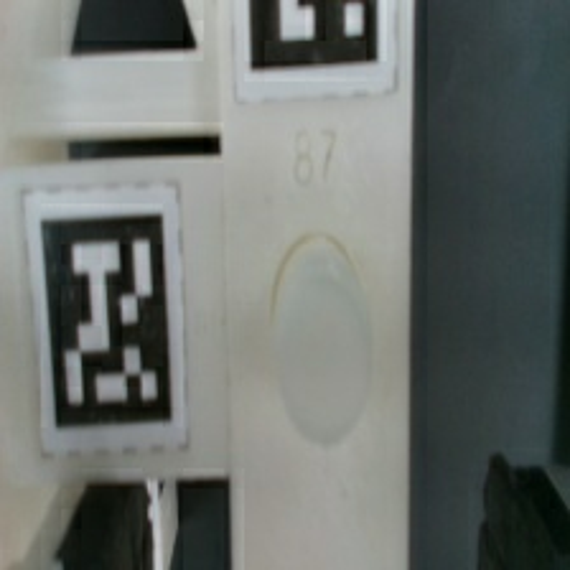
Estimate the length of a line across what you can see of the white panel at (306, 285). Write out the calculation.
True size: about 3.1 cm
Edge pixels: (227, 285), (408, 285)
Size in pixels = 408 - 227 = 181 px
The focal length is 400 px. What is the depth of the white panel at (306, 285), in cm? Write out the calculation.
Distance = focal length * true size / size in pixels = 400 * 3.1 / 181 = 6.9 cm
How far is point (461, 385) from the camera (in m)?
0.174
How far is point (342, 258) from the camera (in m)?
0.068
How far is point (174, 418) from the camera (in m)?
0.070
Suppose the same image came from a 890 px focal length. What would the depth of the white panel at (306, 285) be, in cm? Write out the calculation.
Distance = focal length * true size / size in pixels = 890 * 3.1 / 181 = 15.2 cm
